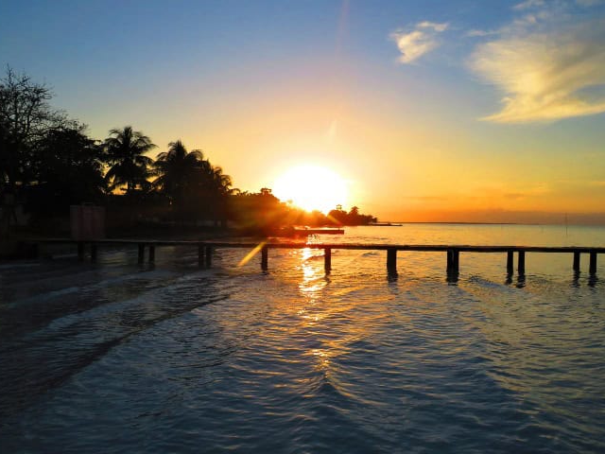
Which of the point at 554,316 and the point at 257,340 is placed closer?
the point at 257,340

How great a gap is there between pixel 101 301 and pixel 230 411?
9.55 metres

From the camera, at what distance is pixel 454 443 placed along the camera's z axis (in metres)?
4.91

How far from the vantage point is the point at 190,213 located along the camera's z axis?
64284mm

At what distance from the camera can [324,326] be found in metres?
10.6

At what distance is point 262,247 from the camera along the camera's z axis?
2517 cm

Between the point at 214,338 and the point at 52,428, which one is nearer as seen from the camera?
the point at 52,428

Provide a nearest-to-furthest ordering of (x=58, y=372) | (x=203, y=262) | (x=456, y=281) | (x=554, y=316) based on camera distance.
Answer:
(x=58, y=372) < (x=554, y=316) < (x=456, y=281) < (x=203, y=262)

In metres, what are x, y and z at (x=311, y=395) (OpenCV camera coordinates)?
(0.13, 2.42, 6.21)

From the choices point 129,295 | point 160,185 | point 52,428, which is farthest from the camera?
point 160,185

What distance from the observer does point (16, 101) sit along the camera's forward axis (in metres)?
29.3

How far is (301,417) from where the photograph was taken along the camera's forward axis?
18.1 feet

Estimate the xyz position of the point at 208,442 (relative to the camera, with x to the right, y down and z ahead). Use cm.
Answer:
(-106, 242, 490)

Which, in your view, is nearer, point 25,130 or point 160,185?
point 25,130

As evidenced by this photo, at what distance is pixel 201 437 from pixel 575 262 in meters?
27.2

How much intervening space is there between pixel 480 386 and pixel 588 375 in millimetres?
2129

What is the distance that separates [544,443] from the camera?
16.1ft

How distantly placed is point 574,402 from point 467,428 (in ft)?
6.55

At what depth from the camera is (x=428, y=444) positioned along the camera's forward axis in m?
4.89

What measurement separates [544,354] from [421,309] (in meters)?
4.85

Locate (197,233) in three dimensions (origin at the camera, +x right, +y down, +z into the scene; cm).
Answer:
(-1418, 84, 5861)

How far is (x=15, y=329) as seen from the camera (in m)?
9.76

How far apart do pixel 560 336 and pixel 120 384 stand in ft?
30.3
